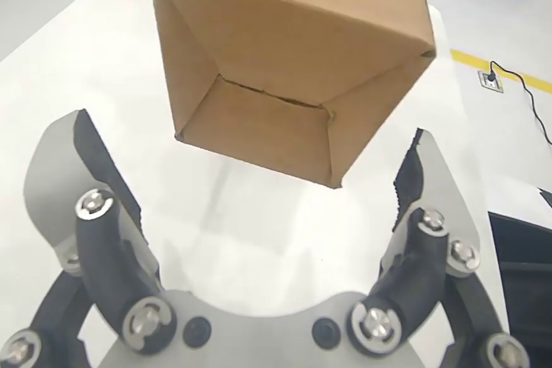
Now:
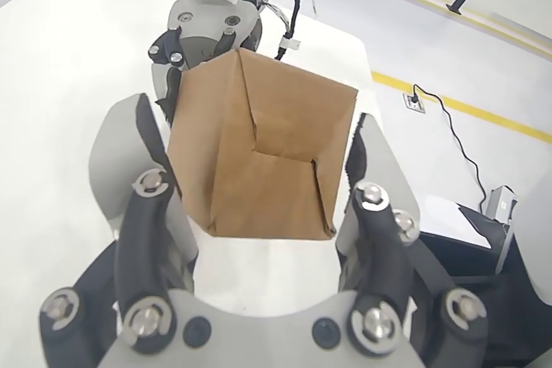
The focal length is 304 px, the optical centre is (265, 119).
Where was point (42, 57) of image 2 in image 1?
[132, 29]
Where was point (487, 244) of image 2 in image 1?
out of view
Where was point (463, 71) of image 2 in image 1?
[549, 46]
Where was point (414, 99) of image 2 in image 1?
[491, 77]
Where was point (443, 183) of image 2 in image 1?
[520, 169]
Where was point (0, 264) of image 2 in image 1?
hidden
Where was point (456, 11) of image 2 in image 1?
out of view
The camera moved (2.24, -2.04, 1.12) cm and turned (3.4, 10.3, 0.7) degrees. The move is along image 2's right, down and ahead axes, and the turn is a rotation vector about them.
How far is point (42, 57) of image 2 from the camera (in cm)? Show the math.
Same point in image 1: (132, 29)
Lens distortion: too large to triangulate
Depth by eye ≈ 36.7 cm
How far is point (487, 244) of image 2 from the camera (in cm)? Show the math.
Same point in image 1: out of view, so can't triangulate
Depth by eye ≈ 70.5 cm
